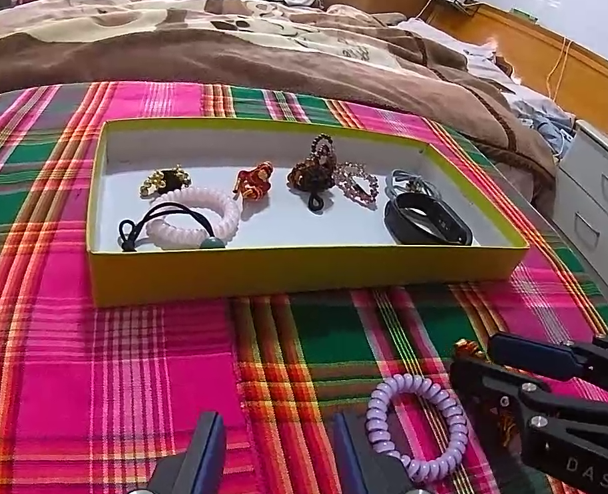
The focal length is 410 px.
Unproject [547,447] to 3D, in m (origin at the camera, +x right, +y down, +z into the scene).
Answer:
(0.090, 0.068, 0.116)

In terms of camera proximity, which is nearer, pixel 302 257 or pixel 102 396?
pixel 102 396

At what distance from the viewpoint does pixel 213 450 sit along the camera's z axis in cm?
9.4

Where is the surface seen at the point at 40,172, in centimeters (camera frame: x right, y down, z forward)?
(-18.8, -6.2, 25.0)

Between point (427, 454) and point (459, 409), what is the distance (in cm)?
2.8

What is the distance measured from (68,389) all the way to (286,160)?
9.41 inches

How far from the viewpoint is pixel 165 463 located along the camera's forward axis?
0.085m

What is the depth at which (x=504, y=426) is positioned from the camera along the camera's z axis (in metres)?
0.174

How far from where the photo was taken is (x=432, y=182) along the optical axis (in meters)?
0.365

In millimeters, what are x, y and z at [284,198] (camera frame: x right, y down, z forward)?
(-13, -34, 282)

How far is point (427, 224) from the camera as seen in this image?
1.007 ft

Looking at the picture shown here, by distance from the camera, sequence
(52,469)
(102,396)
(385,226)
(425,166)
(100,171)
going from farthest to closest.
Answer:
(425,166) > (385,226) > (100,171) > (102,396) > (52,469)

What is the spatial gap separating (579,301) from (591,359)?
15.2cm

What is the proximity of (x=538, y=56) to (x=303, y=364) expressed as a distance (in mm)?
1902

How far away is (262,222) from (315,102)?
0.278 meters

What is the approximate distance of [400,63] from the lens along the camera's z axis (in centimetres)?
121.7

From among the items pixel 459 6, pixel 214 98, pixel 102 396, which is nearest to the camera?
pixel 102 396

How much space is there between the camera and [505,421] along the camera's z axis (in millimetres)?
173

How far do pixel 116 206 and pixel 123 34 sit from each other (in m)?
0.695

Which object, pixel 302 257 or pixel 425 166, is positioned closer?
pixel 302 257

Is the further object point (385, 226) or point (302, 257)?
point (385, 226)

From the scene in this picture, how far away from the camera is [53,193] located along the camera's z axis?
0.235 metres

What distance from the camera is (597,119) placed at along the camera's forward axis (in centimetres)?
121.0
